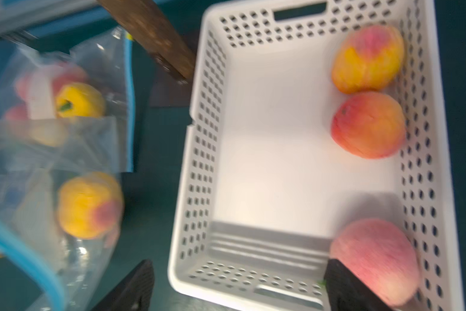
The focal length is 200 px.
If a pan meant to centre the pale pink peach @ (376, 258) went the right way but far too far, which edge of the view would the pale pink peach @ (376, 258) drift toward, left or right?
left
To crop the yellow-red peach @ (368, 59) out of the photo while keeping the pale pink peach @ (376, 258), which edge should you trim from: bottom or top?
top
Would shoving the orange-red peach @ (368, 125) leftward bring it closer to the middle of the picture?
yes
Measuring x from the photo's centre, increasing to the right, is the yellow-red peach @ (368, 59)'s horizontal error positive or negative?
positive
